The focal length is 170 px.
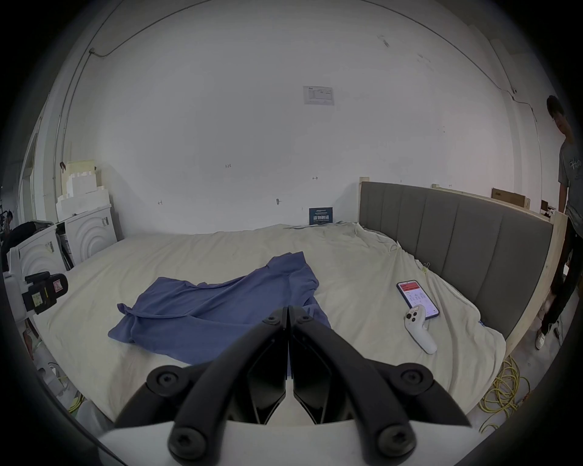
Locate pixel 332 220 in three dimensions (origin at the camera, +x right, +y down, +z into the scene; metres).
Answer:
(0.300, -0.096, 1.267)

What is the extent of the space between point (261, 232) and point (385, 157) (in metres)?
1.095

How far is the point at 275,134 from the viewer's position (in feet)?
3.477

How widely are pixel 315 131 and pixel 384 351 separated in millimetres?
1249

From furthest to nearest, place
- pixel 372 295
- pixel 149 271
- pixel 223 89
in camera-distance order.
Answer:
pixel 223 89
pixel 149 271
pixel 372 295

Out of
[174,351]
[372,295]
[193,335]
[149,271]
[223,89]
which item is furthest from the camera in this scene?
[223,89]

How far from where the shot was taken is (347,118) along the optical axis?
1040 millimetres

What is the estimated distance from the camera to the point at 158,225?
1191 mm

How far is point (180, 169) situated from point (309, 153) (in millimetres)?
974

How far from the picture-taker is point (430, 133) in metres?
1.062

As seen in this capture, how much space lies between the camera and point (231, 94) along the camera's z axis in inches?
36.83

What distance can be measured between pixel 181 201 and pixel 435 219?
60.29 inches

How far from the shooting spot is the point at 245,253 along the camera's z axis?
784 mm

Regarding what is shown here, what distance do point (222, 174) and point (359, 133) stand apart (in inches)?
41.07

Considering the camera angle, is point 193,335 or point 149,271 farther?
point 149,271

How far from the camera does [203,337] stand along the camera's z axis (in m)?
0.327

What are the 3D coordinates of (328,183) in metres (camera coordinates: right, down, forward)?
(0.259, -0.361, 1.183)

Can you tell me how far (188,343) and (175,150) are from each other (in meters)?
1.322

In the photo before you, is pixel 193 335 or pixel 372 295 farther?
pixel 372 295

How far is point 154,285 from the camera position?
0.492 meters

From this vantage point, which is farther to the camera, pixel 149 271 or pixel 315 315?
pixel 149 271

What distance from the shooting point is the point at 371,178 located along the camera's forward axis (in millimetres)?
1185

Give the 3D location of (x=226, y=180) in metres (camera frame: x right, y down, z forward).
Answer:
(-0.465, -0.380, 1.133)
